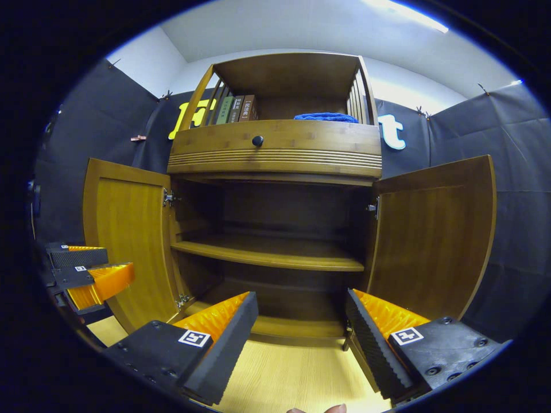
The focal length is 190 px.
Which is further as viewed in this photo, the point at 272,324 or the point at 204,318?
the point at 272,324

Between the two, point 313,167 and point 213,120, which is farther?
point 213,120

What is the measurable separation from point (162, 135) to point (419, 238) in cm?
53.2

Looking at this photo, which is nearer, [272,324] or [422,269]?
[422,269]

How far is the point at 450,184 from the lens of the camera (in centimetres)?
5.6

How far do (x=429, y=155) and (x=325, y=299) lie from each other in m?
0.494

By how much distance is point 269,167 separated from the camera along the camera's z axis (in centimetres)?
15.6

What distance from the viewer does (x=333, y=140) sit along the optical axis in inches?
5.83

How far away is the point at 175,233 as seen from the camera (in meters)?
0.196

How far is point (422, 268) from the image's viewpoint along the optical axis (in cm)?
7.2

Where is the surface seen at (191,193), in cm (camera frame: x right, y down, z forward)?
(-11.2, -2.0, 22.8)

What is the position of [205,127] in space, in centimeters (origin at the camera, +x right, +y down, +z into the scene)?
(-8.0, -9.8, 17.4)

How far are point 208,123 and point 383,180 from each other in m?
0.280

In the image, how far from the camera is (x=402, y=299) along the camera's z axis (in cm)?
8.3

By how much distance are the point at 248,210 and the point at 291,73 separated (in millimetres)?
279

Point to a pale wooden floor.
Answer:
(287, 378)

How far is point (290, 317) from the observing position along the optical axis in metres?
0.209

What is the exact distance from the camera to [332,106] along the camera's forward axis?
1.029 ft
